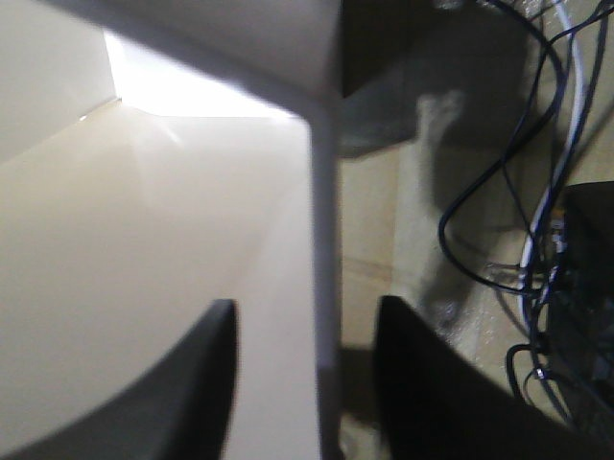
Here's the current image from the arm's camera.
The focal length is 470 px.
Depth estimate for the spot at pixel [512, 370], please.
Maybe 59.5 cm.
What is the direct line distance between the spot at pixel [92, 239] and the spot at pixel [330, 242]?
roughly 25.2 cm
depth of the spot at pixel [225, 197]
The camera is 36.4 cm from the spot at pixel [225, 197].
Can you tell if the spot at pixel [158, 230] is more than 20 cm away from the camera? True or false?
true
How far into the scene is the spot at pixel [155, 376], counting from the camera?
7.4 cm from the camera.
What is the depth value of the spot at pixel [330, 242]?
10.8 cm.
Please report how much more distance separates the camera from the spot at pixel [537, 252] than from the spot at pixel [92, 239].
25.7 cm farther.
